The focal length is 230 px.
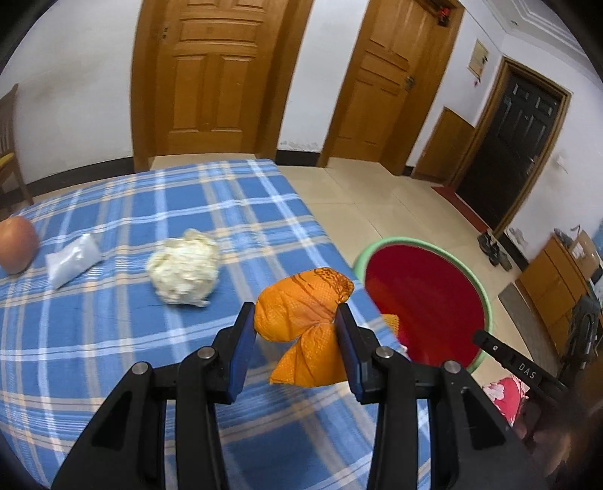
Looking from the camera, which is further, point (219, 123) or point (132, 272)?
point (219, 123)

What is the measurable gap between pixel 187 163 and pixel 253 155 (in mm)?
510

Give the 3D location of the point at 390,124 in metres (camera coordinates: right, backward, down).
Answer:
(0.892, -1.898, -1.218)

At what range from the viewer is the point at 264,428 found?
124mm

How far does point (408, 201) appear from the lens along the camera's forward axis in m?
1.763

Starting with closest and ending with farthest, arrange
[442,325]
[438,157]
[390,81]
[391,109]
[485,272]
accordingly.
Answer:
[442,325], [485,272], [390,81], [391,109], [438,157]

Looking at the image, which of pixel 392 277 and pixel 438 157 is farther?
pixel 438 157

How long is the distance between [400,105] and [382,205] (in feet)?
3.756

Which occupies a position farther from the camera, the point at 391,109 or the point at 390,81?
the point at 391,109

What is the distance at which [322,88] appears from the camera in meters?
1.250

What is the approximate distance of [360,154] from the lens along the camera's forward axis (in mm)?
2061

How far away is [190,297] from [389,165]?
93.73 inches

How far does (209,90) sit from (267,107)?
0.422 meters

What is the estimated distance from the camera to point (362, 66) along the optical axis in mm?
1352

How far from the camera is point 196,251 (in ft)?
0.544

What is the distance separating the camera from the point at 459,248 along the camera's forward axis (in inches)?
57.56

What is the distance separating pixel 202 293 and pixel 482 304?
1.281 feet

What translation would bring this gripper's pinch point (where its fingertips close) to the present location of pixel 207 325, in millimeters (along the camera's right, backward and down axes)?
(-74, -39, 26)

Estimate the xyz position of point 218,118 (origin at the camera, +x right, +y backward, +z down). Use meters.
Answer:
(-0.568, -1.371, -0.923)

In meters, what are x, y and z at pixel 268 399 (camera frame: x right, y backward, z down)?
(-0.022, -0.141, 0.108)

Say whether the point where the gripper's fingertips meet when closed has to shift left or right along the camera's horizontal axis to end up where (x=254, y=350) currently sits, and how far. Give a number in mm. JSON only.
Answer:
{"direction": "left", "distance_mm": 34}

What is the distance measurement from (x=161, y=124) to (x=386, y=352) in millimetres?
1767

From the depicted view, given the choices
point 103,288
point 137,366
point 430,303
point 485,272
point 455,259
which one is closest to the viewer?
point 137,366

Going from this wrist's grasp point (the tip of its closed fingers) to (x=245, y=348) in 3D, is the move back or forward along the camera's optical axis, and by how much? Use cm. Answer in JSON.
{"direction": "back", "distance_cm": 3.9}

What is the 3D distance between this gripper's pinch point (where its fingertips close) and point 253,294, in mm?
81

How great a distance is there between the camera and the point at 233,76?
1180 mm

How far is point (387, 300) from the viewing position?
46.2 cm
